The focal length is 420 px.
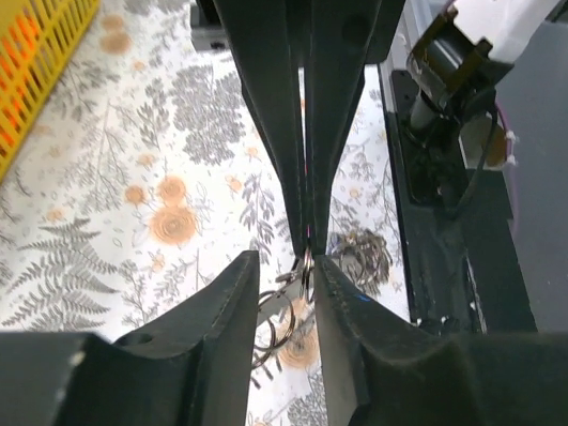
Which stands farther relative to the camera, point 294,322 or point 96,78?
point 96,78

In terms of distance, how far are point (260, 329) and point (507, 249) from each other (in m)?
0.272

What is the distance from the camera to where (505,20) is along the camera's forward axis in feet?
1.137

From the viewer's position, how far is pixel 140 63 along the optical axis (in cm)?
53.1

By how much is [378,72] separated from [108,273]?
41.0cm

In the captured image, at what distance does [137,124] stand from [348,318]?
45.6 cm

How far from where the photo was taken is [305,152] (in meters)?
0.134

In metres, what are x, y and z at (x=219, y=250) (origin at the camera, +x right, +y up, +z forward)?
(-0.064, -0.038, 0.419)

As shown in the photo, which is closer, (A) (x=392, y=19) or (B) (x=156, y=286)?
(A) (x=392, y=19)

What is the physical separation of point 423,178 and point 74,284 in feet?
1.235

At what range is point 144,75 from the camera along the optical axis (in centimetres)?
52.1

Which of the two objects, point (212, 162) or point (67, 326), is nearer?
point (67, 326)

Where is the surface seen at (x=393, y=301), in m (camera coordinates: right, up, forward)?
(0.106, -0.085, 0.405)

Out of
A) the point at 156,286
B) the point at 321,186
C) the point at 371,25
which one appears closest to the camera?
the point at 371,25

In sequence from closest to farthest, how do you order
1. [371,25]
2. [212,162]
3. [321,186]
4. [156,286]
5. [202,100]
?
1. [371,25]
2. [321,186]
3. [156,286]
4. [212,162]
5. [202,100]

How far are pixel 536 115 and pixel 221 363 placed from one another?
588mm

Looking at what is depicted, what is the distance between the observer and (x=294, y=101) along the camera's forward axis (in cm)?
12.3

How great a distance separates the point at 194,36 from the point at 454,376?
0.529ft

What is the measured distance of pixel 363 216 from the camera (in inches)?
17.58

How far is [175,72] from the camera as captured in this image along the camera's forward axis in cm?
52.8

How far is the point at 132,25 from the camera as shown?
56.3 cm

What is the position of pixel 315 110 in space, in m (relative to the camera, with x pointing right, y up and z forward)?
(0.009, 0.030, 0.123)

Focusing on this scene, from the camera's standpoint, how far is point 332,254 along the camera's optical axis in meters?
0.425
